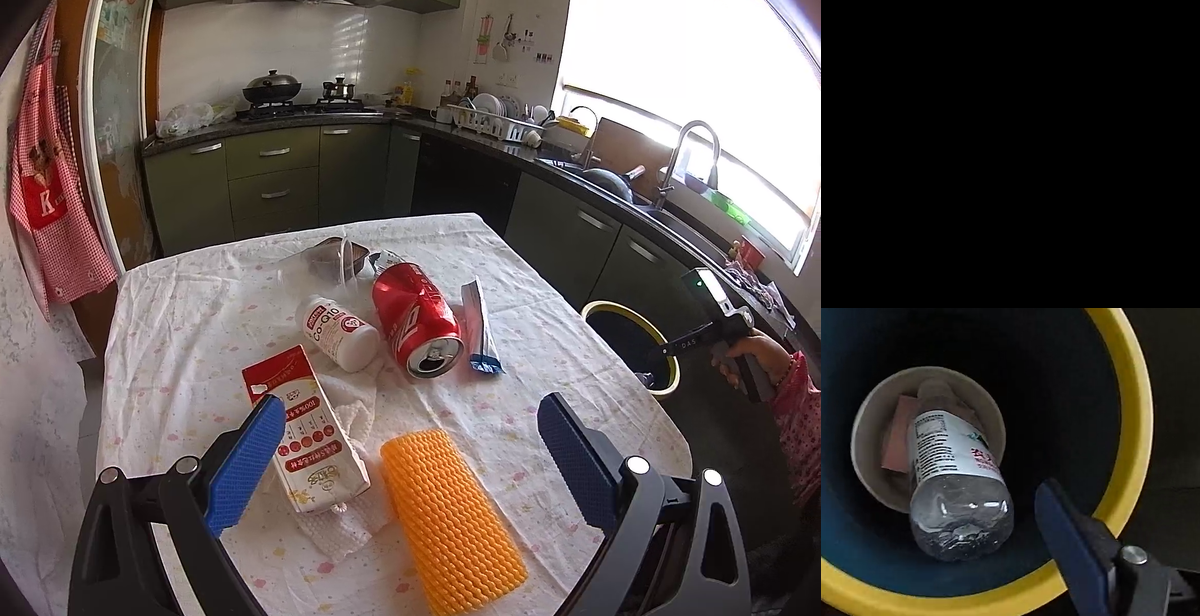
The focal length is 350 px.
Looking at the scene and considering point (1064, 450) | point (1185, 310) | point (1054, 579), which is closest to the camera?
point (1054, 579)

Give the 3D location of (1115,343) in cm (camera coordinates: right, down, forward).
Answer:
(6.4, -6.4, 18.7)

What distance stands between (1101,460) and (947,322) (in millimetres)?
151

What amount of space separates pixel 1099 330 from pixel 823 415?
20.0 centimetres

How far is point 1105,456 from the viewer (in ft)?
0.67

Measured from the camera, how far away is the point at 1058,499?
0.11 m

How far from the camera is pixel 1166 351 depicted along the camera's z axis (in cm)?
49.8

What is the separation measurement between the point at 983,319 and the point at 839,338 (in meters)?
0.10

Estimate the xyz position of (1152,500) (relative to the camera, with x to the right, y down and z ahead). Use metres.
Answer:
(0.288, 0.086, 0.660)

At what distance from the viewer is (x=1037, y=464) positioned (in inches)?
10.26

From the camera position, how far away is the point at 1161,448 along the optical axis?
1.935 feet

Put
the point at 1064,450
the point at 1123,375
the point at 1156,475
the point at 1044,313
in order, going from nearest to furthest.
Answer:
the point at 1123,375 → the point at 1044,313 → the point at 1064,450 → the point at 1156,475

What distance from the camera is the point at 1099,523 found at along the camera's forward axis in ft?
0.32

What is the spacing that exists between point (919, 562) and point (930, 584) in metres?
0.03

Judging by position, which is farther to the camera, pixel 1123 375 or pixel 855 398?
pixel 855 398

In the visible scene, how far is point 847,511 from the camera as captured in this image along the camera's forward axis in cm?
22.4

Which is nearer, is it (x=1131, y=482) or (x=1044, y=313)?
(x=1131, y=482)

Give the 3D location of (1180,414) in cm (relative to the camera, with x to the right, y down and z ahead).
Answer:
(28.0, -6.1, 51.5)

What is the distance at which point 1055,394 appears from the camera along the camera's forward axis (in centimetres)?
24.4

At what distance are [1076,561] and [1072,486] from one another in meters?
0.13

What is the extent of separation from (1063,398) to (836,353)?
0.16 m

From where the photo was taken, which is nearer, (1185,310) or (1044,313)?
(1044,313)

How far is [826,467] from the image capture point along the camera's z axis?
0.23 metres
